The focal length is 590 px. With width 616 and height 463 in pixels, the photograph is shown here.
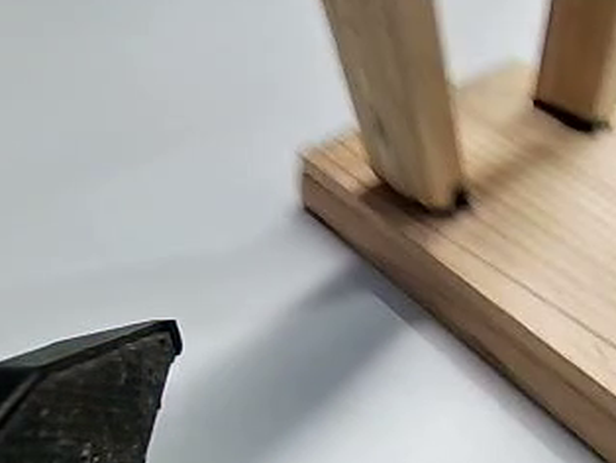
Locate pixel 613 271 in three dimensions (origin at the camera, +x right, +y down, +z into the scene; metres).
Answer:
(0.103, 0.013, 0.190)

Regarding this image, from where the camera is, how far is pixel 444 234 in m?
0.21

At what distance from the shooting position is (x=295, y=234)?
0.809 ft

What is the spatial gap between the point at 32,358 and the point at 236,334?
13.5 cm

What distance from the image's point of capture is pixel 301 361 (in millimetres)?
198

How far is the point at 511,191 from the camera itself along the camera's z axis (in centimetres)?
22.5

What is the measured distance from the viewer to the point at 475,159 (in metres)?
0.24

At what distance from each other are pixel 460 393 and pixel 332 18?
12.3cm

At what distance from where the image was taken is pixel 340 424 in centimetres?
17.9

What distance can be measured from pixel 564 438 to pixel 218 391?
0.11 m

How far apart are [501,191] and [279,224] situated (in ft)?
0.30

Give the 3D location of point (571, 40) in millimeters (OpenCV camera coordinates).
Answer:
(110, -79, 244)

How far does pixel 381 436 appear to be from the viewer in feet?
0.57

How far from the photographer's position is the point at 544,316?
0.578 ft

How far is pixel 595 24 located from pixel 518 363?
0.14 m

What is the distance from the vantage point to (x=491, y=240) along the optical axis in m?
0.20

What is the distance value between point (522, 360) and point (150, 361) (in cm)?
12.8

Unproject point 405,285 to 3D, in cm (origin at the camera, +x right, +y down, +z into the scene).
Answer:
(3.6, 2.0, 21.7)
